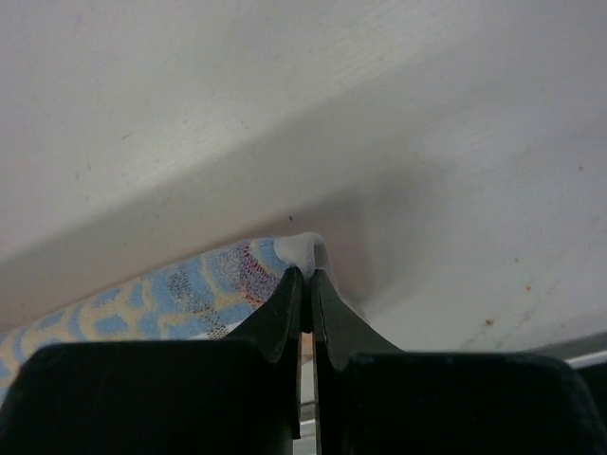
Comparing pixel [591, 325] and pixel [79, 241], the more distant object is pixel [79, 241].
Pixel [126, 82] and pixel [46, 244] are 7.0 inches apart.
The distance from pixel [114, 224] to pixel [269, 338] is 11.3 inches.
